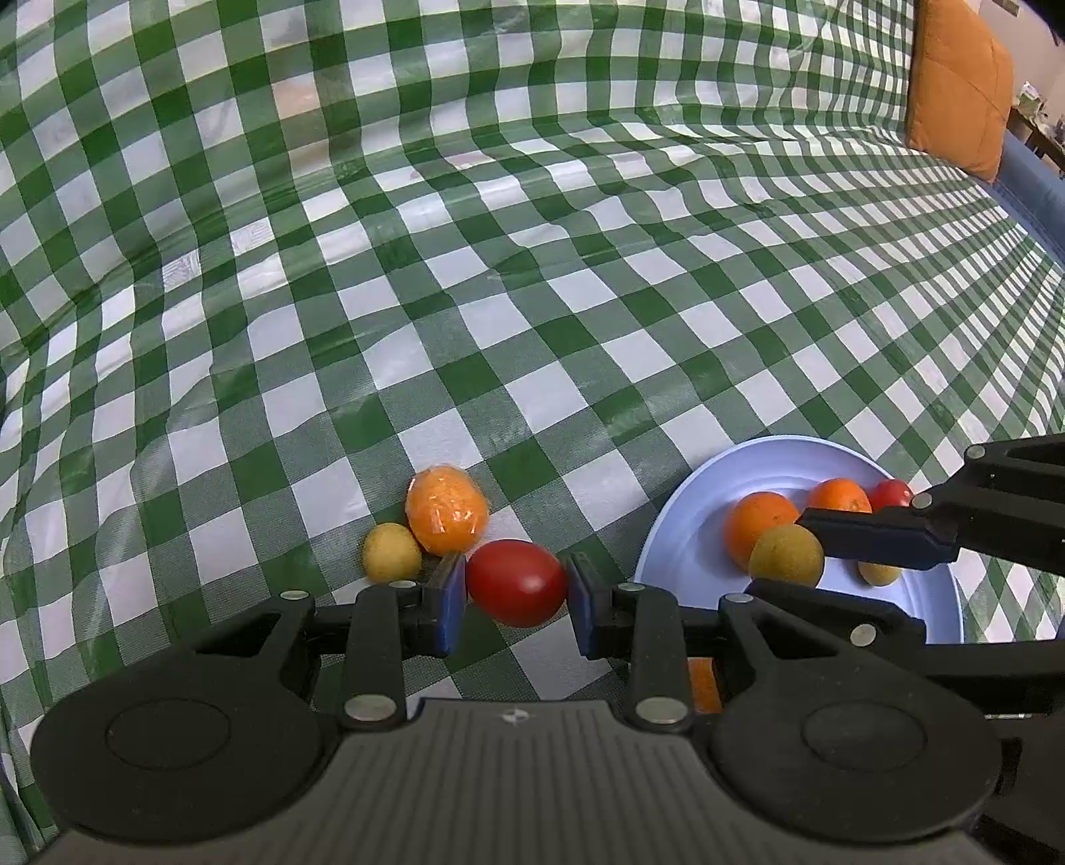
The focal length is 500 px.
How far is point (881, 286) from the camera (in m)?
0.334
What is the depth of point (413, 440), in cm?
24.3
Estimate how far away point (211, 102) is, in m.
0.240
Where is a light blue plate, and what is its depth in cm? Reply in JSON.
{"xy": [685, 559], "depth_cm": 21.3}
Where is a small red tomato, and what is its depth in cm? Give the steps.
Location: (516, 581)
Endpoints: (475, 551), (556, 611)
Span in pixels = sqrt((556 - 475)^2 + (611 - 551)^2) = 101 px
Real span: about 3.1 cm
Depth = focal length * real span / span in pixels = 500 * 3.1 / 101 = 15.3 cm
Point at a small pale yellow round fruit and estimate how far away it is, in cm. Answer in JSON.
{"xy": [390, 547], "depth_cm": 20.2}
